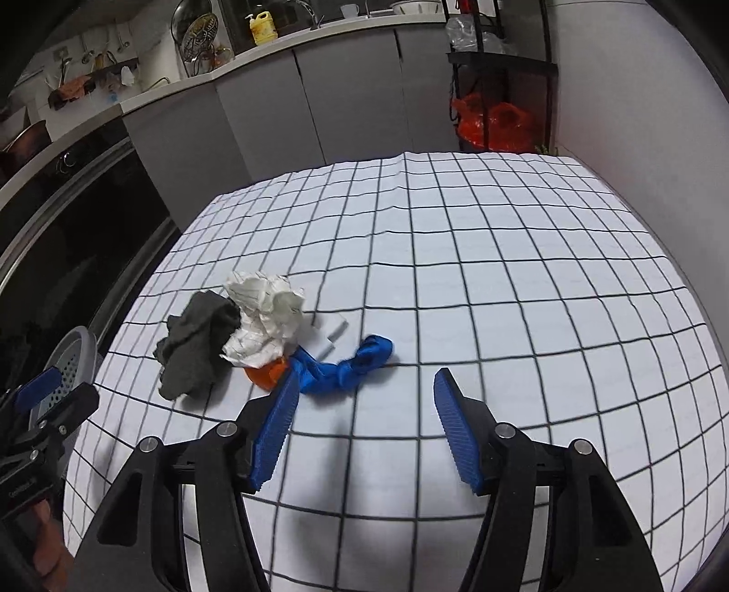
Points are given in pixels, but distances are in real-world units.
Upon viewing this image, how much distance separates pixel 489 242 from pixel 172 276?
1.252 feet

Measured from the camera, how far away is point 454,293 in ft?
0.67

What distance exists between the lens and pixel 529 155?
0.35 metres

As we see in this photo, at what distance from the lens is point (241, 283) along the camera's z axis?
0.15m

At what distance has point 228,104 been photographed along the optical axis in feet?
2.57

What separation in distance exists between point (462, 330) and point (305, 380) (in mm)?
107

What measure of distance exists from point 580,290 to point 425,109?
92.5 cm

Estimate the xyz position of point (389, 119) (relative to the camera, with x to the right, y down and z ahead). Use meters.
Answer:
(0.082, -0.689, 0.840)

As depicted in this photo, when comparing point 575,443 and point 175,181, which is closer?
point 575,443

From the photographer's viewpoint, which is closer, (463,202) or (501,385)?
(501,385)

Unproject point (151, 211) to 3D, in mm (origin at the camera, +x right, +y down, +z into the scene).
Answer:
(-601, -275, 573)

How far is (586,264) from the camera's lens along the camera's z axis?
194 millimetres

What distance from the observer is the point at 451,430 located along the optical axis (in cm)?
9.0

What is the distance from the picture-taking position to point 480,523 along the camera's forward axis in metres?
0.10

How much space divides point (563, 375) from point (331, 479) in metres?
0.15

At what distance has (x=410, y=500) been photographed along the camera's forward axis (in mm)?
121

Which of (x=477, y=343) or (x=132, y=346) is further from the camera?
(x=132, y=346)

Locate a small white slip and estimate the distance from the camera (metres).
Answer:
(332, 335), 0.196 metres
